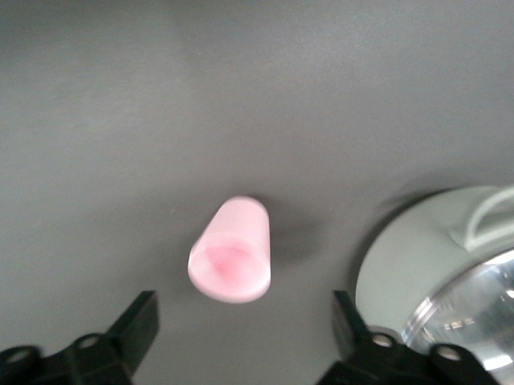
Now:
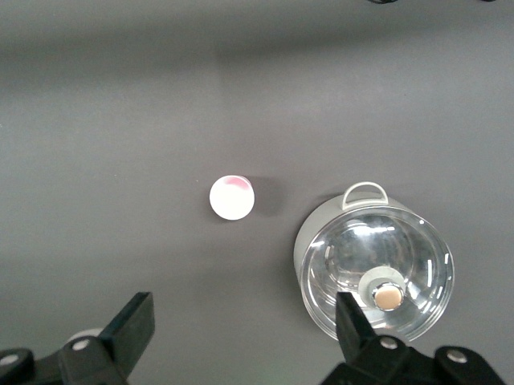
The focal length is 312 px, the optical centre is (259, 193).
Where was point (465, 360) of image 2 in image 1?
on the gripper
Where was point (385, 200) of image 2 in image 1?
out of view
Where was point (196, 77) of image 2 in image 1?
[126, 25]
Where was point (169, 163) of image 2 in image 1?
[119, 190]
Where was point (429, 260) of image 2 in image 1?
out of view
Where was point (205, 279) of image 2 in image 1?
[219, 353]
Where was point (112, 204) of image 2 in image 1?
[45, 270]
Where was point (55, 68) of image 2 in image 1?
out of view
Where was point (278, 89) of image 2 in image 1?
[286, 19]
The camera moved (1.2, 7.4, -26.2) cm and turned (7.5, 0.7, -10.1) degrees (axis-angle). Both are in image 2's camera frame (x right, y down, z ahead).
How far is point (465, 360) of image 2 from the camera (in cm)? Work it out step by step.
In image 1: it moves with the camera, so can't triangulate
Depth by eye ~ 9.3 cm
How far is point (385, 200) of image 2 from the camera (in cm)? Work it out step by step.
In image 1: out of view, so can't triangulate
Depth by eye ~ 48.6 cm
